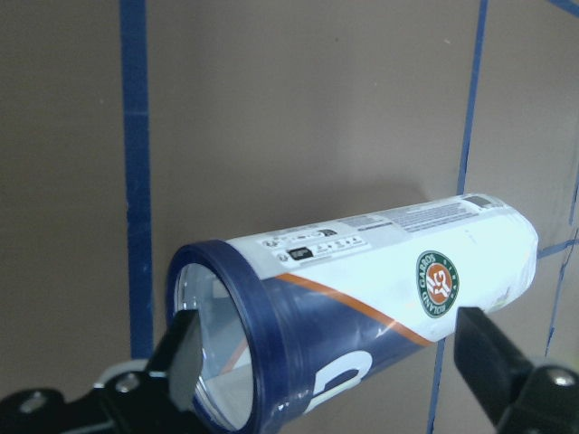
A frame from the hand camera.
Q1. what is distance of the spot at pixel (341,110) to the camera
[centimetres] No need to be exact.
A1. The spot at pixel (341,110) sits about 24 cm away.

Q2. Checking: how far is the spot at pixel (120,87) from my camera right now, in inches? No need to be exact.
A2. 7 in or so.

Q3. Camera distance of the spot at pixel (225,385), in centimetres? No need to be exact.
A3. Depth: 18 cm.

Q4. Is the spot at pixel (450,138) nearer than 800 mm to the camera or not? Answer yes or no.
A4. Yes.

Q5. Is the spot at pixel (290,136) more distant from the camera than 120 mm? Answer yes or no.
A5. Yes.

